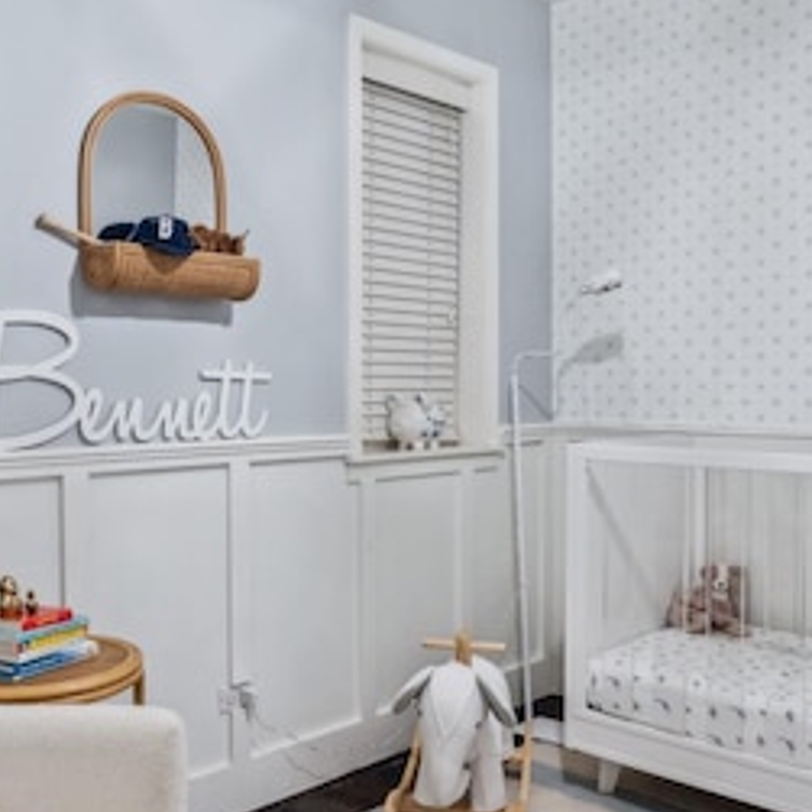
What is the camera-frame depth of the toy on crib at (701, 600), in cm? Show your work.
Opposite edges: (667, 613), (746, 613)
Physical span across the line of sight ≈ 23.0 cm
Span in the image = 746 − 667 = 79 px
Focal length ≈ 980 px
Depth = focal length × physical span ÷ span in the image = 980 × 23.0 ÷ 79 = 285.3 cm
